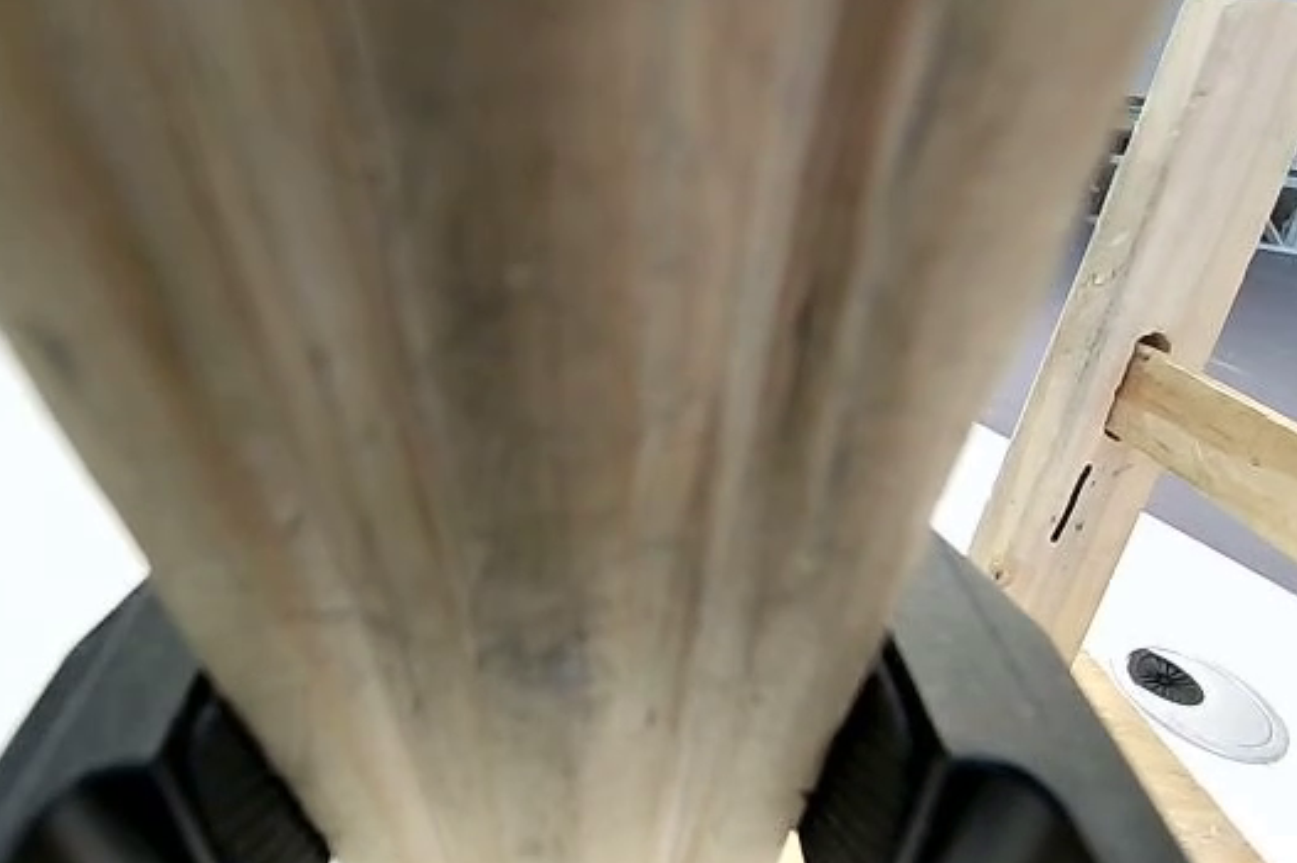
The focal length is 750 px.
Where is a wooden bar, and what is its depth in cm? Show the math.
Pixel: (1051, 514)
Edges: (1074, 286), (1214, 341)
Span in pixels = √((1214 − 1074)² + (341 − 286)²) = 150 px
Actual span ≈ 4.6 cm
Distance from the camera = focal length × actual span / span in pixels = 750 × 4.6 / 150 = 23.0 cm
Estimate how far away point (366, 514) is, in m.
0.062
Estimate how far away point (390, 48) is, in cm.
5.1
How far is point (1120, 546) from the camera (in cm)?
23.8
